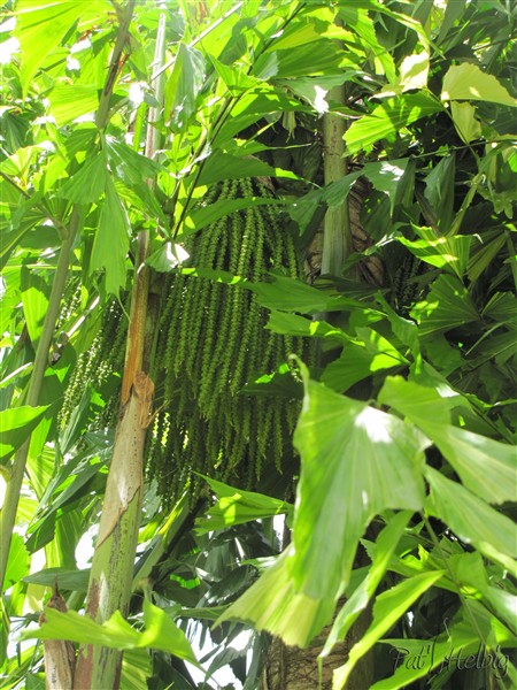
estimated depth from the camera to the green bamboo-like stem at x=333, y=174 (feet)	12.0
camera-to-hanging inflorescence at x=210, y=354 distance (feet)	10.1
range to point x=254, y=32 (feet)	10.2
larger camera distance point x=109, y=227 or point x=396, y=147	point x=396, y=147
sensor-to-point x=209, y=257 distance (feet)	10.4
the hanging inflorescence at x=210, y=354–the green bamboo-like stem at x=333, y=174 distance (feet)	2.5
